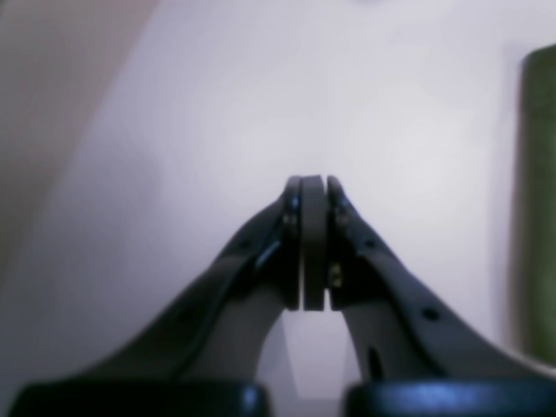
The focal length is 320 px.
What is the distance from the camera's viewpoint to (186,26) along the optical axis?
249 mm

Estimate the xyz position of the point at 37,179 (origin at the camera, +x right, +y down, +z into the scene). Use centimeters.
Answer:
(-18.2, -2.2, 25.8)

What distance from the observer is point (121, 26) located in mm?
261

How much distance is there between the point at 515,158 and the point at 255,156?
17.4 cm

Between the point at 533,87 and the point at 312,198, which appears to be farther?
the point at 533,87

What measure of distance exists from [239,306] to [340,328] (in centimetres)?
14.1

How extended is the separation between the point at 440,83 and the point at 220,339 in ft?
0.717

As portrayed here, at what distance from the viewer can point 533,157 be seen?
190 mm

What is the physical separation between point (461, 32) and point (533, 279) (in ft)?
0.563

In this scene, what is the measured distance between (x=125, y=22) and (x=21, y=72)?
97 millimetres

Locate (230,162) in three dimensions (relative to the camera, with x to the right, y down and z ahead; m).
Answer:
(-0.033, -0.032, 0.226)

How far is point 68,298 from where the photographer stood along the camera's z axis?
239 millimetres

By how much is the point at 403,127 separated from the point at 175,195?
0.165 m

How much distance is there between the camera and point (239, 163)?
0.737 feet

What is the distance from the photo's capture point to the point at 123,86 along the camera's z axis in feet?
0.829

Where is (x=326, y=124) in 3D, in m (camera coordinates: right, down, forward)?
(0.034, -0.058, 0.216)

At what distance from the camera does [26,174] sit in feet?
0.857

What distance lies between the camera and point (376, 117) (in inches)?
8.28

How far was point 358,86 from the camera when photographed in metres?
0.215

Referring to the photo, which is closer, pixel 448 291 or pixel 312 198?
pixel 312 198
